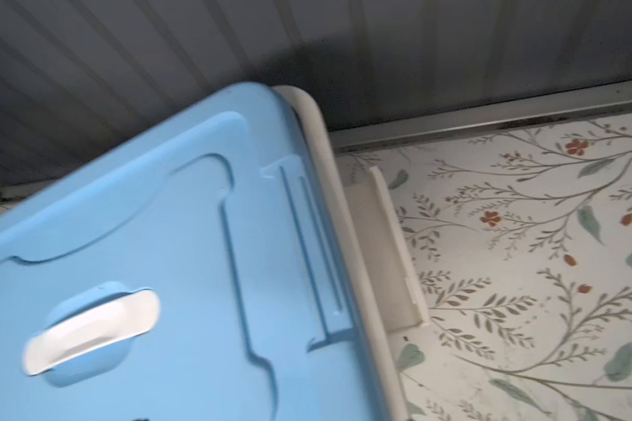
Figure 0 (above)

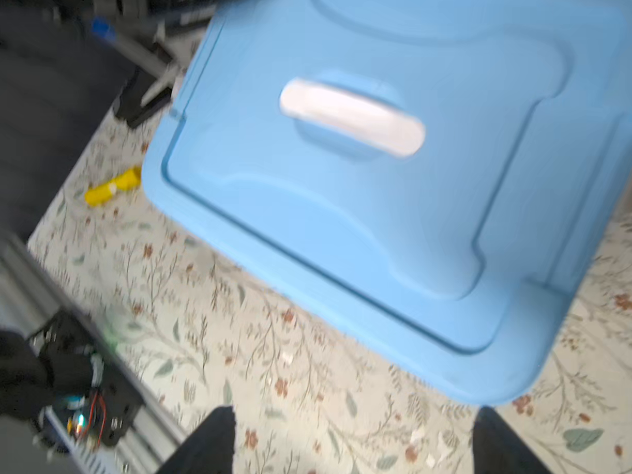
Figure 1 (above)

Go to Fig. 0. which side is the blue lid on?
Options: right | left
left
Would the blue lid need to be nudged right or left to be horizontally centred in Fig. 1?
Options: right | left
left
